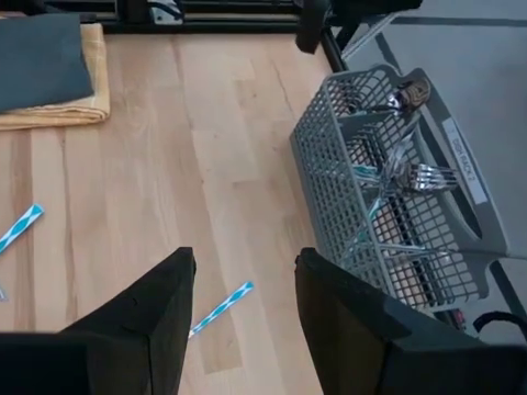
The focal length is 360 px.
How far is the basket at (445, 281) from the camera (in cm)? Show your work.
Actual size ≈ 21.0 cm
Edges: (312, 221), (474, 162)
Size in pixels = √((474 − 312)² + (221 − 162)²) = 172 px
Depth = focal length × actual size / size in pixels = 360 × 21.0 / 172 = 44.0 cm
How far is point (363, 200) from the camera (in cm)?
45.5
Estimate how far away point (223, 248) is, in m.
0.493
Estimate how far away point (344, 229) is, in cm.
45.4
